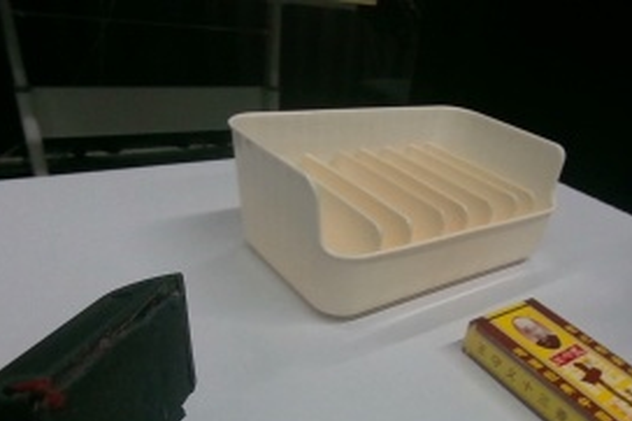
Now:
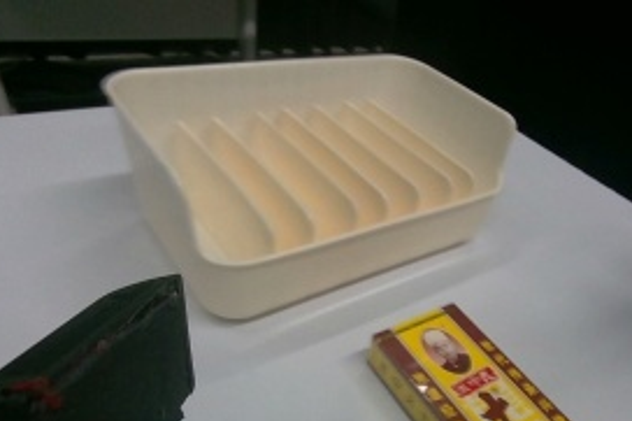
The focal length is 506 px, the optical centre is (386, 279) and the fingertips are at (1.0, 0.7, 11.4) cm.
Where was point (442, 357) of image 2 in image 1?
[534, 337]
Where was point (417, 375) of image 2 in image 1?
[516, 350]
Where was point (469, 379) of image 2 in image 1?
[562, 353]
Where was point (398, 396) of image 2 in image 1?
[497, 374]
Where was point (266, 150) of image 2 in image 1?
[355, 175]
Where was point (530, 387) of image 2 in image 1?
[617, 359]
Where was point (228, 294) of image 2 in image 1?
[341, 289]
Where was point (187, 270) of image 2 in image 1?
[298, 273]
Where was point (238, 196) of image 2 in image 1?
[344, 206]
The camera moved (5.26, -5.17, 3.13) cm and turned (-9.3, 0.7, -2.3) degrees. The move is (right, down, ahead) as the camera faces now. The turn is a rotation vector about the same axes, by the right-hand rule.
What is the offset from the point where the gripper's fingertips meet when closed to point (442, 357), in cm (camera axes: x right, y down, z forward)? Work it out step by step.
In image 1: (534, 337)
Lens distortion: small
With the camera's turn undone = (534, 337) rotated by (9.3, -0.7, 2.3) degrees = (526, 260)
Shift in y = 260 - 357 = -97 px
Pixels from centre = 260 - 279 = -19 px
Depth = (focal length * move down - pixels from centre * move ahead) / shift = (506 * (-5.17) - (-19) * 3.13) / (-97) = (-2616.02 - (-59.47)) / (-97) = -2556.55 / (-97) = 26.4 cm
Right of the camera = (x - centre x) * depth / focal length = (442 - 386) * 26.4 / 506 = 2.9 cm
Down from the camera = (y - centre y) * depth / focal length = (357 - 279) * 26.4 / 506 = 4.1 cm
Offset = (right, down, depth) - fingertips = (2.9, 4.1, 26.4) - (1.0, 0.7, 11.4) = (1.9, 3.4, 15.0) cm
Between the fingers? no
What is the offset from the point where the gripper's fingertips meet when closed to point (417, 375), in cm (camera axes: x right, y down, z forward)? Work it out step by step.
In image 1: (516, 350)
Lens distortion: small
With the camera's turn undone = (516, 350) rotated by (9.3, -0.7, 2.3) degrees = (507, 272)
Shift in y = 272 - 375 = -103 px
Pixels from centre = 272 - 279 = -7 px
Depth = (focal length * move down - pixels from centre * move ahead) / shift = (506 * (-5.17) - (-7) * 3.13) / (-103) = (-2616.02 - (-21.91)) / (-103) = -2594.11 / (-103) = 25.2 cm
Right of the camera = (x - centre x) * depth / focal length = (417 - 386) * 25.2 / 506 = 1.5 cm
Down from the camera = (y - centre y) * depth / focal length = (375 - 279) * 25.2 / 506 = 4.8 cm
Offset = (right, down, depth) - fingertips = (1.5, 4.8, 25.2) - (1.0, 0.7, 11.4) = (0.5, 4.1, 13.8) cm
Between the fingers? no
